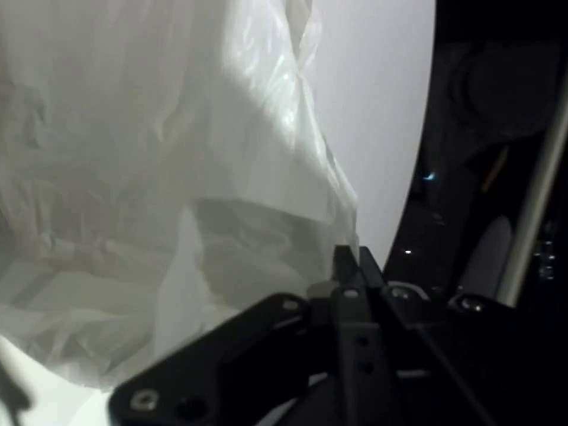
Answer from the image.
<question>Depth of the spot at pixel (367, 267) from the viewer (millimeters)?</question>
<answer>~147 mm</answer>
<question>Depth of the spot at pixel (350, 37) from the viewer (millimeters)?</question>
<answer>~534 mm</answer>
<question>Depth of the spot at pixel (409, 120) from the viewer (millimeters)?</question>
<answer>~738 mm</answer>
<question>Depth of the spot at pixel (365, 297) from the viewer (millimeters)?</question>
<answer>~128 mm</answer>
<question>Depth of the spot at pixel (224, 357) from the viewer (millimeters)?</question>
<answer>~98 mm</answer>
<question>Depth of the spot at pixel (383, 248) from the viewer (millimeters)?</question>
<answer>~771 mm</answer>
<question>What's the depth to the spot at pixel (542, 178) (millimeters)?</question>
<answer>~837 mm</answer>
